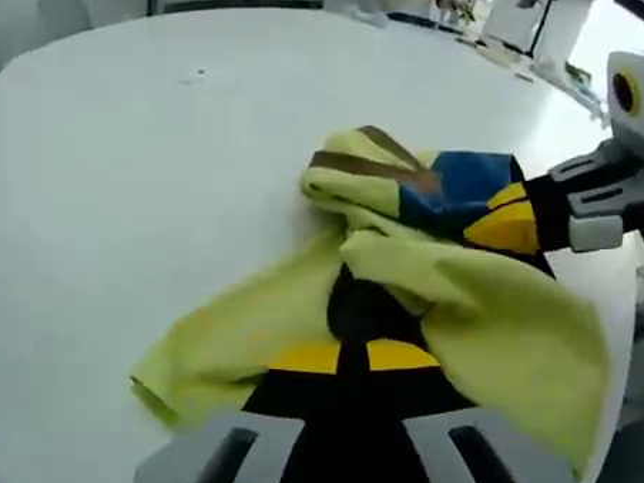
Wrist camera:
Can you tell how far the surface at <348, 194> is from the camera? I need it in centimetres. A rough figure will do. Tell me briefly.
The surface at <348, 194> is at a depth of 17 centimetres.
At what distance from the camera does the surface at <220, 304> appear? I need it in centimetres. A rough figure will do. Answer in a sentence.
Measured from the camera, the surface at <220, 304> is 15 centimetres away.
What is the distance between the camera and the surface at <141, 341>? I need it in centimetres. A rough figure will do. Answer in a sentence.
The camera is separated from the surface at <141, 341> by 13 centimetres.
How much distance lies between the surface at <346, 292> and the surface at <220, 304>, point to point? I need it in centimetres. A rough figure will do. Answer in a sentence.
In the real scene, the surface at <346, 292> and the surface at <220, 304> are separated by 6 centimetres, point to point.
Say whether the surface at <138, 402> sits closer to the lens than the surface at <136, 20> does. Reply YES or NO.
YES.
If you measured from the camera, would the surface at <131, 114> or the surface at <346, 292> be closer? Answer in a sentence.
The nearer to the camera, of the surface at <131, 114> and the surface at <346, 292>, is the surface at <346, 292>.
